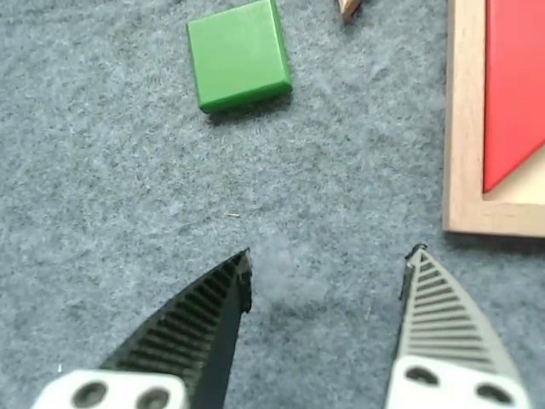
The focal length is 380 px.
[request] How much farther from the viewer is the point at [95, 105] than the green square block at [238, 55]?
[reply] 21 mm
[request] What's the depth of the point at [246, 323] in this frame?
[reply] 139 mm
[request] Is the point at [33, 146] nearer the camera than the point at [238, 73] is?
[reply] no
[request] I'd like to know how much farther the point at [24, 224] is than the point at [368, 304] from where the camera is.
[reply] 31 mm
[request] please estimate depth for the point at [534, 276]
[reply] 122 mm
